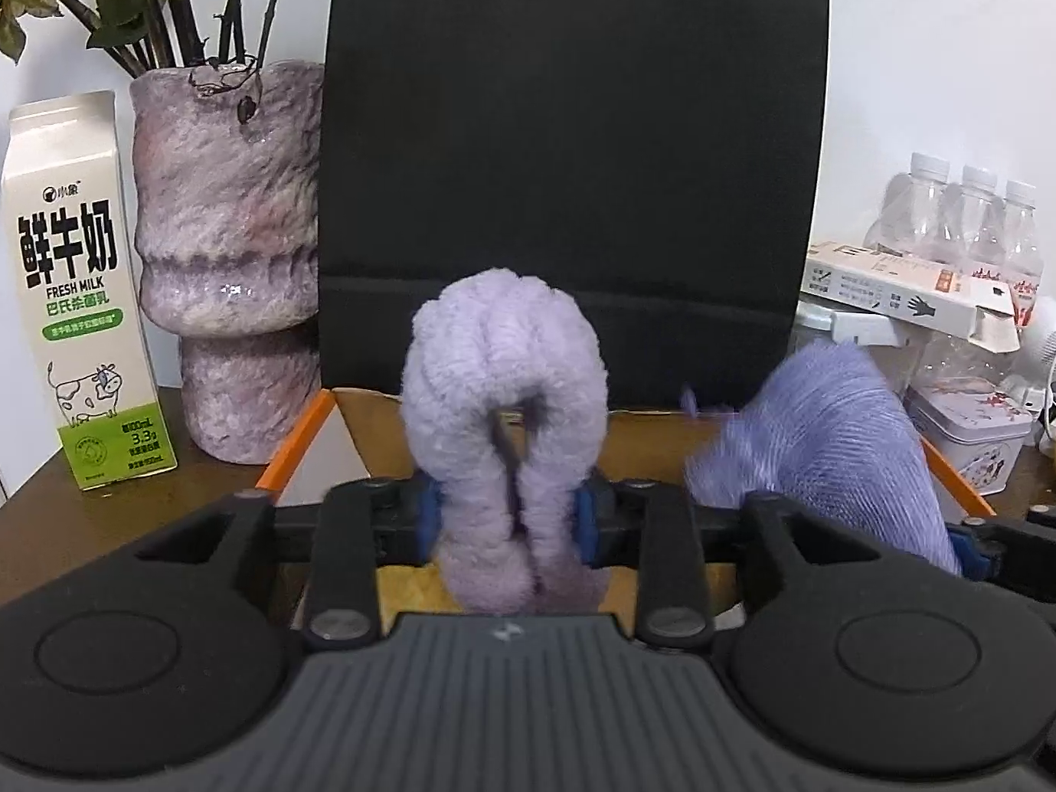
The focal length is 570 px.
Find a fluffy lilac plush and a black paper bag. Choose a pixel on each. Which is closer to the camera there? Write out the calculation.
Fluffy lilac plush: pixel (501, 340), depth ≈ 11.5 cm
Black paper bag: pixel (582, 101), depth ≈ 25.7 cm
Depths: 11.5 < 25.7
Closer: fluffy lilac plush
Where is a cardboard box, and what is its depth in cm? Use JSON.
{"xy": [918, 292], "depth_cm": 26.2}
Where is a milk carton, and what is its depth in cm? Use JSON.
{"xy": [63, 212], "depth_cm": 23.3}
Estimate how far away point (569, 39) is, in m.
0.25
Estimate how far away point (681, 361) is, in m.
0.29
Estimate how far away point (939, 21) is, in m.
0.32
